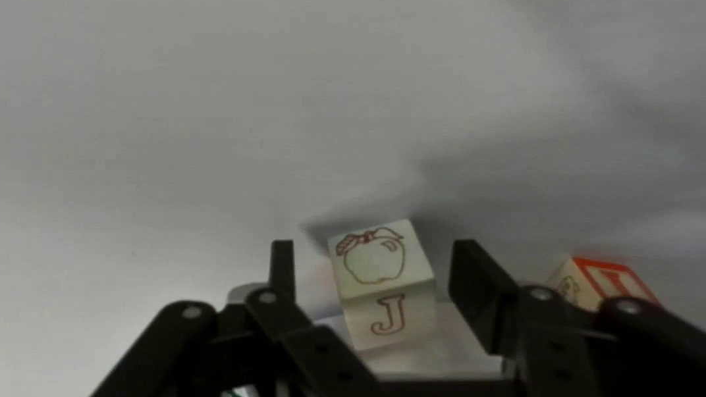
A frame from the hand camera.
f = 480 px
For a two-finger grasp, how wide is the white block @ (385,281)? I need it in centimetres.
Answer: 3.0 centimetres
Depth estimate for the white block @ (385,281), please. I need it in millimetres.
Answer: 151 millimetres
